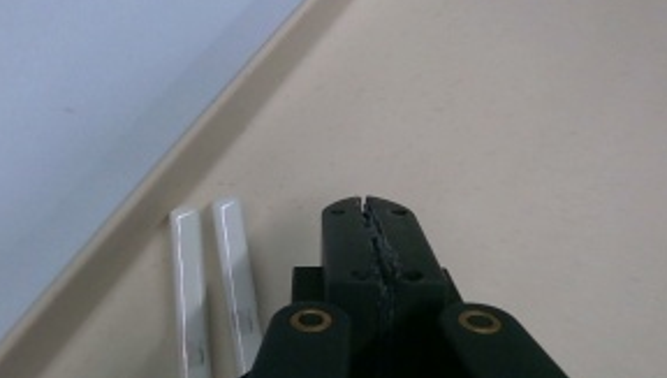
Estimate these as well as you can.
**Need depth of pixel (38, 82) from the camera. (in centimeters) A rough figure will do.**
Approximately 14cm.

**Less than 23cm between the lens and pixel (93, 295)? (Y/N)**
Y

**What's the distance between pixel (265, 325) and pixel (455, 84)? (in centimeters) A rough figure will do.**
About 9cm.

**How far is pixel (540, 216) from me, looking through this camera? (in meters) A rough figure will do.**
Somewhere near 0.14m.

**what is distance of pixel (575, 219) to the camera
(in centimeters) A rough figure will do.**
I'd say 14cm.

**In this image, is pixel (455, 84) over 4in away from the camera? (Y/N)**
Y

